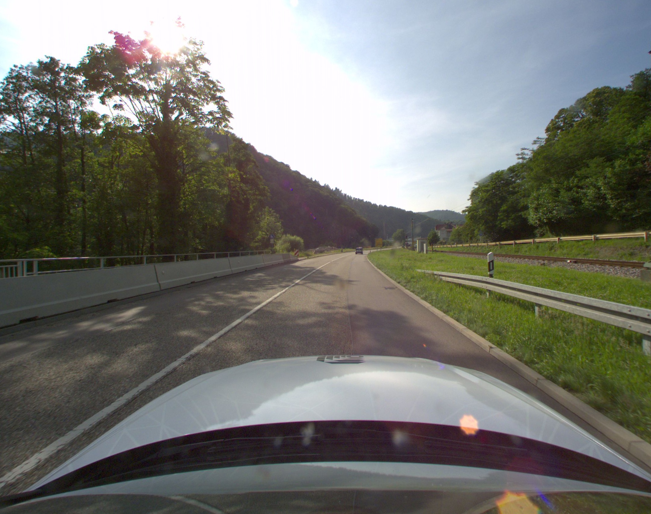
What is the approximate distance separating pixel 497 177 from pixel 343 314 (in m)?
50.5

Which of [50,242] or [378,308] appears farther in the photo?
[50,242]

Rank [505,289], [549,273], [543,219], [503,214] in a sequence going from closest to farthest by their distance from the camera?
[505,289] < [549,273] < [543,219] < [503,214]

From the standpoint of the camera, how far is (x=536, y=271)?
38.2 feet

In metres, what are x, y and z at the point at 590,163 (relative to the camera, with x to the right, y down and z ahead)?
(24.46, -8.51, 25.12)

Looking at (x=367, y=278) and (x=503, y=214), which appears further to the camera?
(x=503, y=214)

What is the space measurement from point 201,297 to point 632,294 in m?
12.0

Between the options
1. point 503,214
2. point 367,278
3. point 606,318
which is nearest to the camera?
point 606,318

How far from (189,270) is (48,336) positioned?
669 centimetres

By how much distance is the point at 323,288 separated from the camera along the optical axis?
36.6 ft

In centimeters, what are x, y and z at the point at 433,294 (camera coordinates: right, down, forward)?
(309, 105, 803)

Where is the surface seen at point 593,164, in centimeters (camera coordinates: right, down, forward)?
(2498, -853, 2537)

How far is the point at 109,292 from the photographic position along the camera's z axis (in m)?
8.03

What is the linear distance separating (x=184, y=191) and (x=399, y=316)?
2121 cm

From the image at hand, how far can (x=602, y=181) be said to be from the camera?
22.9 metres

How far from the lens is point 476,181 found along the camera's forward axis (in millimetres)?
50378

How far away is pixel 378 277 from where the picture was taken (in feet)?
48.8

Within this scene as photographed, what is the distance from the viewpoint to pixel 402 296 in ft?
29.3

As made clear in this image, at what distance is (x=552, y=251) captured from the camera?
24.5 m

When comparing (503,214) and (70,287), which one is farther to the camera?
(503,214)

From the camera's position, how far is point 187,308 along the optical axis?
25.2 ft

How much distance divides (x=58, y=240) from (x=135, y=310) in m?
12.0

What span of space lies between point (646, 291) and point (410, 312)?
642 centimetres
